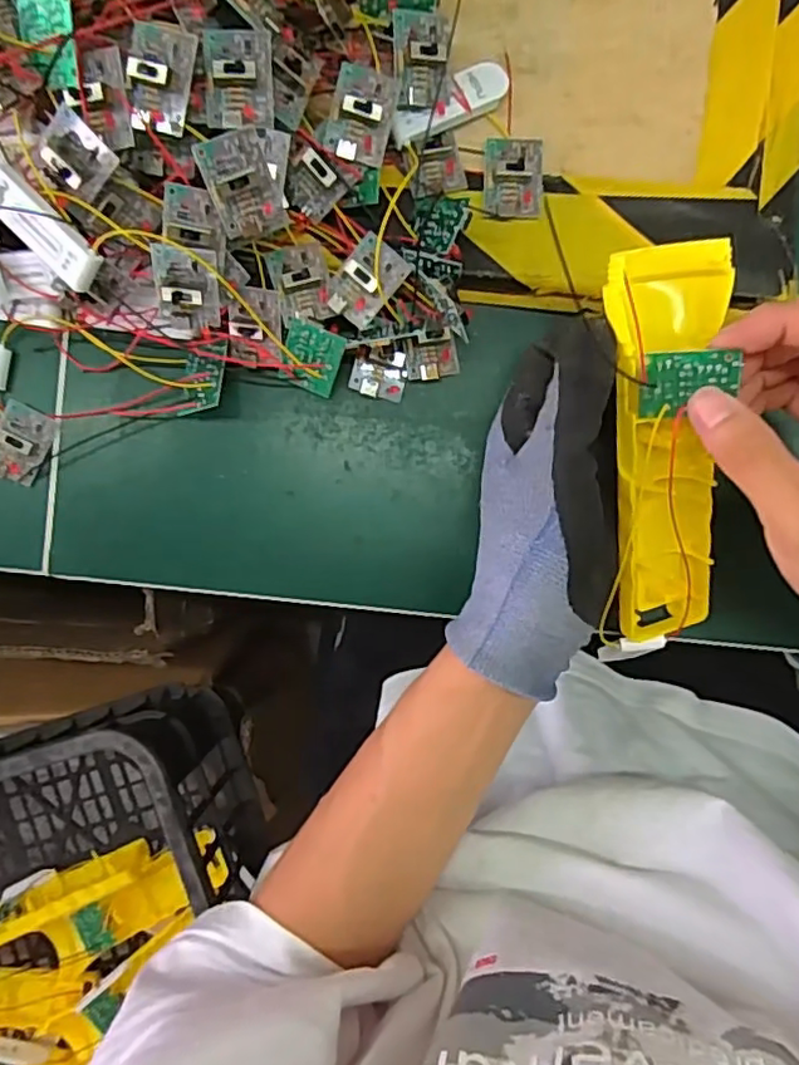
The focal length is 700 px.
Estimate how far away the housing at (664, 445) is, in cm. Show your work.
Edge pixels: (669, 245), (669, 637)
Real size: about 16.0 cm
Size in pixels = 637 - 245 = 392 px
Distance = focal length * real size / size in pixels = 700 * 16.0 / 392 = 28.6 cm
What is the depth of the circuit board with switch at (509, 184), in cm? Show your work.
Edge pixels: (512, 138), (512, 219)
Real size: about 3.6 cm
Size in pixels = 219 - 138 = 81 px
Distance = focal length * real size / size in pixels = 700 * 3.6 / 81 = 31.1 cm
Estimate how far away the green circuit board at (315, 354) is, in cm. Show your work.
Edge pixels: (319, 325), (300, 388)
Real size: about 3.0 cm
Size in pixels = sqrt((319 - 300)^2 + (388 - 325)^2) = 66 px
Distance = focal length * real size / size in pixels = 700 * 3.0 / 66 = 31.8 cm
